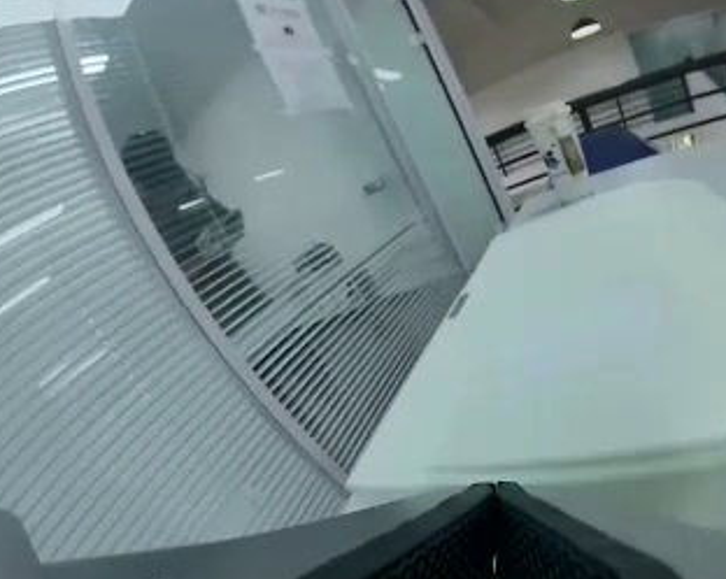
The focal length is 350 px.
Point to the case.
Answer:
(650, 338)

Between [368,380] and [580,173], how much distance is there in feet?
2.551

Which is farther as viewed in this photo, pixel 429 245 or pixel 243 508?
pixel 429 245

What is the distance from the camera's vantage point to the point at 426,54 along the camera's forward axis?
6.400 ft

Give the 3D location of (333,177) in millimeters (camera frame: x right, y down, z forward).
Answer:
(-99, -344, 1115)

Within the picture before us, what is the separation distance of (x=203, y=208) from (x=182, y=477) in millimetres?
534

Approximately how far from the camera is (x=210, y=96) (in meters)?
0.835

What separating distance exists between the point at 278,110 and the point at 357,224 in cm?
40.9

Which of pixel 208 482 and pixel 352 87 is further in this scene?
pixel 352 87

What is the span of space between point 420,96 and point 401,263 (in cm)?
110.2

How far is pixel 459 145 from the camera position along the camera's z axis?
2075 mm

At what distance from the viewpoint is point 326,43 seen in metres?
1.186

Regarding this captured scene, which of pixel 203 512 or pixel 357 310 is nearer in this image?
pixel 203 512

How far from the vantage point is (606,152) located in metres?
0.987

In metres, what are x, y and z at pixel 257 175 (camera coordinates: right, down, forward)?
(-0.274, -0.281, 0.910)

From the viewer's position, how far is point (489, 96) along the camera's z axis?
13.048 ft

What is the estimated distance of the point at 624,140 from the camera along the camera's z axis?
0.945 meters

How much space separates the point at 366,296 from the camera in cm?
111.0
